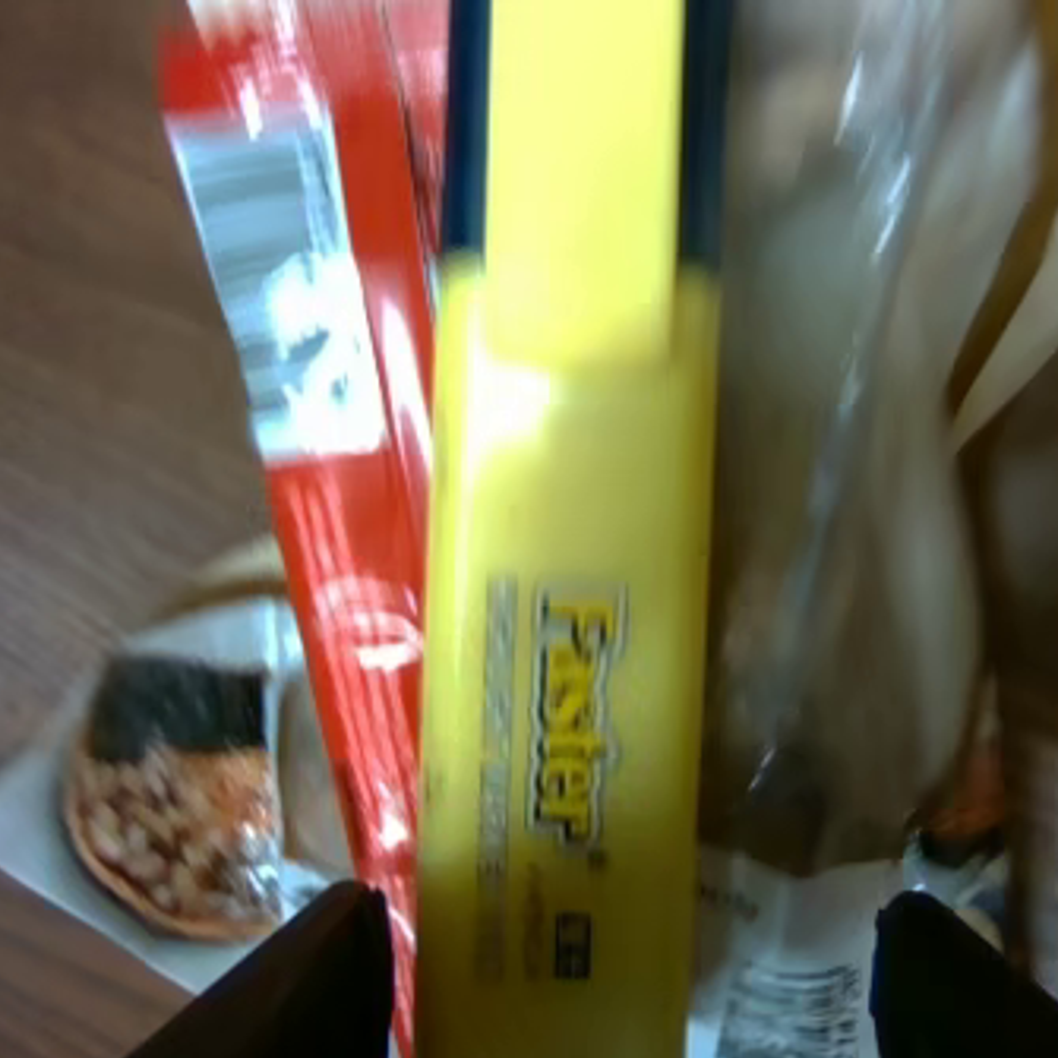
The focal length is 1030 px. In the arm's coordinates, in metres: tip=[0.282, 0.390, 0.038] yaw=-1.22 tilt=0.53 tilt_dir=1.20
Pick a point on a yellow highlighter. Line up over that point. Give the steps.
Yellow highlighter: at (582, 80)
Spot straight below the gripper: (639, 940)
Gap right in the picture ≈ -0.003 m
Gap up in the picture ≈ 0.074 m
Picture right, in the arm's axes = (cos(yaw), sin(yaw)) = (cos(-1.22), sin(-1.22)) = (0.344, -0.939)
Picture up, in the arm's axes = (-sin(yaw), cos(yaw)) = (0.939, 0.344)
Move = gap right × picture right + gap up × picture up = -0.003 × (0.344, -0.939) + 0.074 × (0.939, 0.344) = (0.068, 0.028) m
New position = tip + move = (0.282, 0.390) + (0.068, 0.028) = (0.350, 0.418) m
Length of the move = √(0.068² + 0.028²) = 0.074 m
Lined up before moving (within 0.02 m)? 0.074 ≥ 0.02, so no
